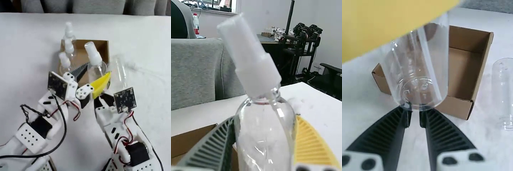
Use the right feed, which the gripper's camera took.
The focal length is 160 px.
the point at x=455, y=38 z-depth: 14.1 in
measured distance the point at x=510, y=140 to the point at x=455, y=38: 9.0 in
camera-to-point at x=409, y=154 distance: 9.0 in
